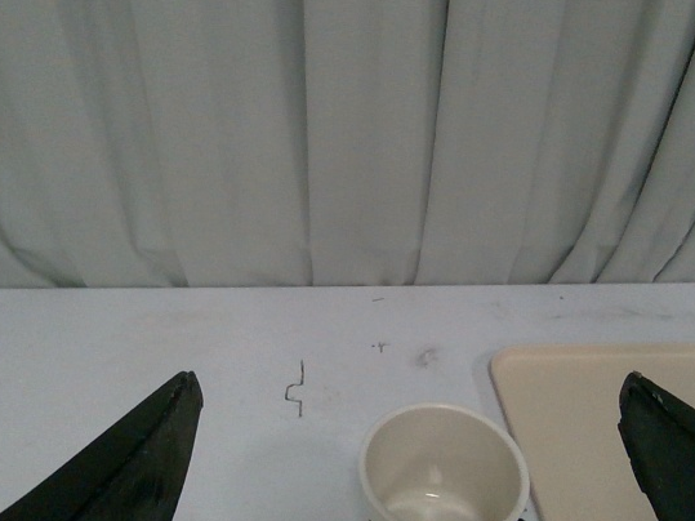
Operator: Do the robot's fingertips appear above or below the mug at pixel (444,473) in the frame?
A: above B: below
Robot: A: above
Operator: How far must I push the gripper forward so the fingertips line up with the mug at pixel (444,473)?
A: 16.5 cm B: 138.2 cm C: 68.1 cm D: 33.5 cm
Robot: A: 16.5 cm
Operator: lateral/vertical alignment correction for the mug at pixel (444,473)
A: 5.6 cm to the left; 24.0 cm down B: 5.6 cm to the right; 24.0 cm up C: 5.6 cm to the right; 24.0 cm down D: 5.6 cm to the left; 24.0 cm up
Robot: C: 5.6 cm to the right; 24.0 cm down
